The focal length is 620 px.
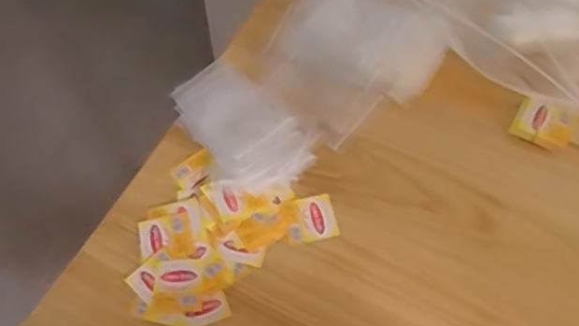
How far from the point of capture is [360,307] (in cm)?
48.0

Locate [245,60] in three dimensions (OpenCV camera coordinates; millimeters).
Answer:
(-42, -96, 589)

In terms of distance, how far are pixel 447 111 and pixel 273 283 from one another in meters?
0.222

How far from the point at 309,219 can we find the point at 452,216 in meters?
0.119

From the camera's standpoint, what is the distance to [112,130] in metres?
1.385

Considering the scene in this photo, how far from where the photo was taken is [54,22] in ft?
4.642

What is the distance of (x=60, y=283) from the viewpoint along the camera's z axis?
49.1cm

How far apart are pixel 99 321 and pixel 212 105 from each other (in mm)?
212

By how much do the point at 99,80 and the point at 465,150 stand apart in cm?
104.3

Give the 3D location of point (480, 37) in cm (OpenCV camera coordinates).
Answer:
(17.1, -11.1, 55.9)

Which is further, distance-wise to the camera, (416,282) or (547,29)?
(547,29)

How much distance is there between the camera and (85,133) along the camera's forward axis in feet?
4.526

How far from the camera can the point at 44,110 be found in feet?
4.631

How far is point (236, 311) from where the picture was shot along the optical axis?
1.571 ft

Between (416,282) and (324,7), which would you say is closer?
(416,282)

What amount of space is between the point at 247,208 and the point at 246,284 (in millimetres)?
65

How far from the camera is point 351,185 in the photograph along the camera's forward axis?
52.8 centimetres

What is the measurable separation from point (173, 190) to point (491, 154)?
0.911 feet

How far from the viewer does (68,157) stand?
1.370 meters

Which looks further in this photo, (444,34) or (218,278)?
(444,34)

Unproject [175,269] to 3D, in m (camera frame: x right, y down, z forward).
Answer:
(-0.092, 0.085, 0.495)
